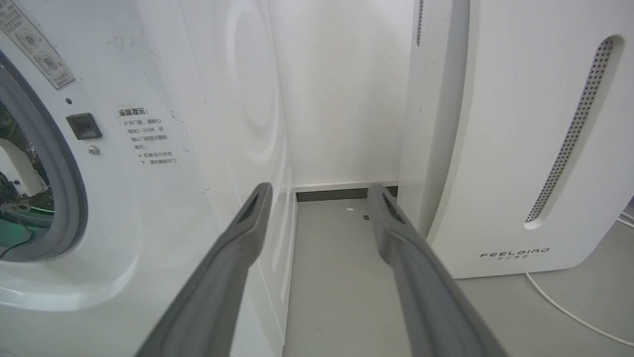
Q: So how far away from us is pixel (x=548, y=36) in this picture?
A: 28.4 cm
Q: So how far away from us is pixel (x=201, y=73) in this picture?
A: 21.2 cm
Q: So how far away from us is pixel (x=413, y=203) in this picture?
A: 54.1 cm
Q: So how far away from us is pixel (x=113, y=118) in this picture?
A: 17.9 cm
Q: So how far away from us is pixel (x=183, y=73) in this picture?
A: 18.3 cm
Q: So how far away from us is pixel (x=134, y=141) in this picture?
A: 18.8 cm
